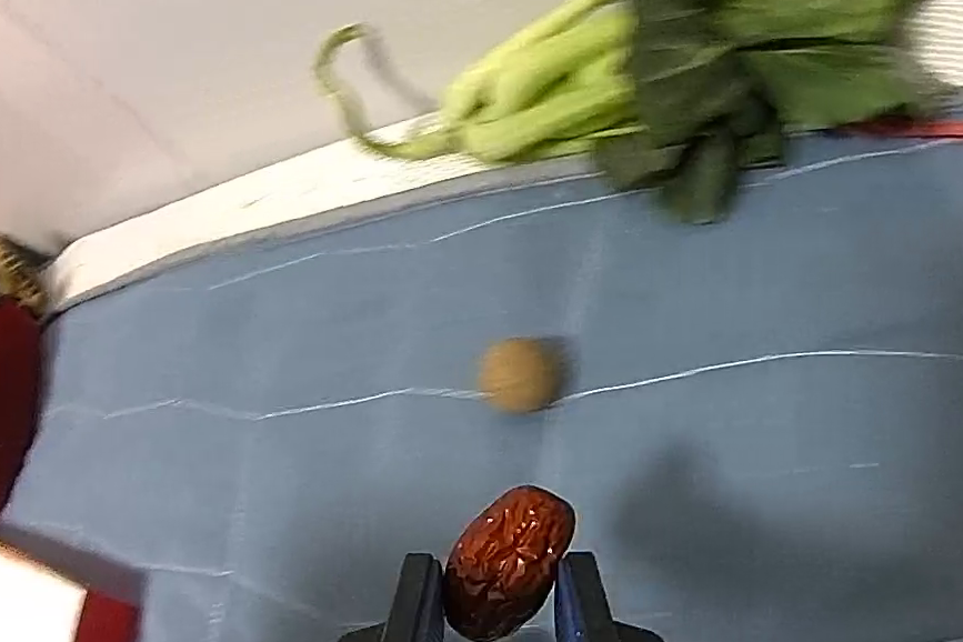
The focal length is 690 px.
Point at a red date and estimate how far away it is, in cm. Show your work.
Pixel: (502, 562)
Endpoints: (466, 638), (541, 488)
Size in pixels = √((541 − 466)² + (638 − 488)²) = 168 px
True size ≈ 3.2 cm
Depth = focal length × true size ÷ size in pixels = 690 × 3.2 ÷ 168 = 13.1 cm
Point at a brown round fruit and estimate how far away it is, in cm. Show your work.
Pixel: (520, 372)
Endpoints: (478, 375), (562, 375)
Size in pixels = 562 − 478 = 84 px
True size ≈ 2.5 cm
Depth = focal length × true size ÷ size in pixels = 690 × 2.5 ÷ 84 = 20.5 cm
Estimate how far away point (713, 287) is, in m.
0.191
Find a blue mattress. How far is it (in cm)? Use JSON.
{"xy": [952, 457], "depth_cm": 13.5}
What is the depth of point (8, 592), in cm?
32.6
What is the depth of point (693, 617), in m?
0.155
